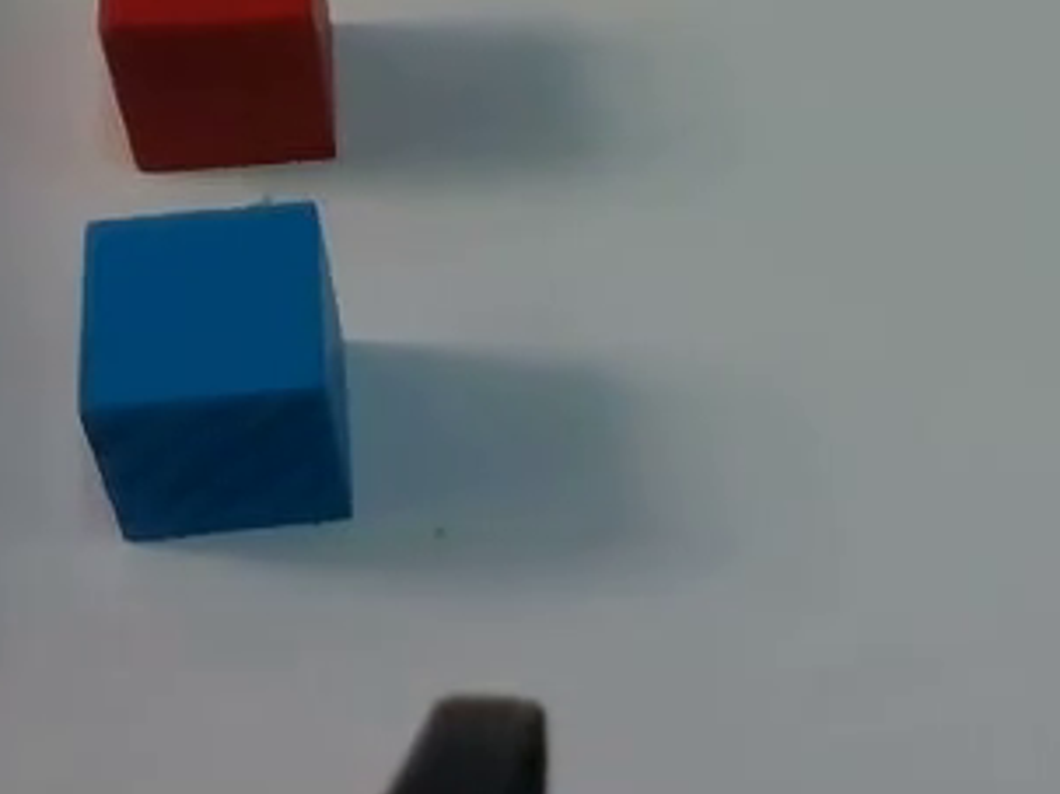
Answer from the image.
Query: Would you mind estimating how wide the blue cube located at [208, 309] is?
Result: 5.0 centimetres
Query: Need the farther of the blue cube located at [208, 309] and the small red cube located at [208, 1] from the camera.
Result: the small red cube
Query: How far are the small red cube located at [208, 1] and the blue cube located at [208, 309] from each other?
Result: 9.6 centimetres
